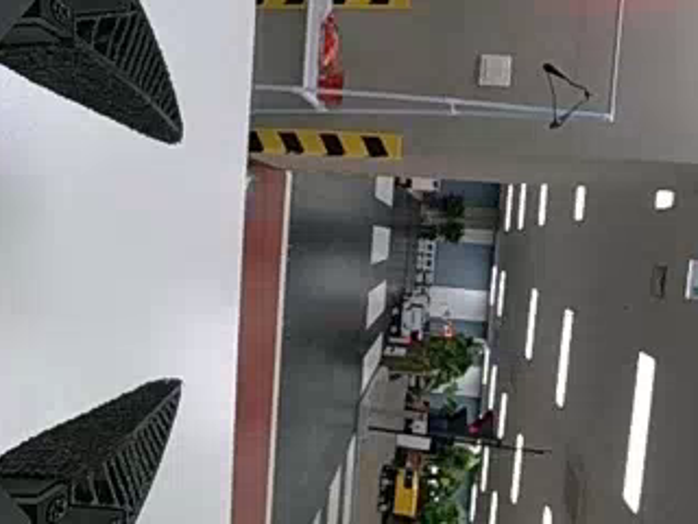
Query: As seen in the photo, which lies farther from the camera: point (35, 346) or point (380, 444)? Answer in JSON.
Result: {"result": "point (380, 444)"}
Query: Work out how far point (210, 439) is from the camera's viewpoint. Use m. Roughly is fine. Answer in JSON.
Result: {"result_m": 0.5}
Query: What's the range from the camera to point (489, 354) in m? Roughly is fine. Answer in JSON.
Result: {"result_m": 11.0}
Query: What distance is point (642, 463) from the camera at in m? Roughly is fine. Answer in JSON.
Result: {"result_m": 3.5}
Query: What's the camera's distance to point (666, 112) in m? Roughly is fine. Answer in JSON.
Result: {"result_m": 1.8}
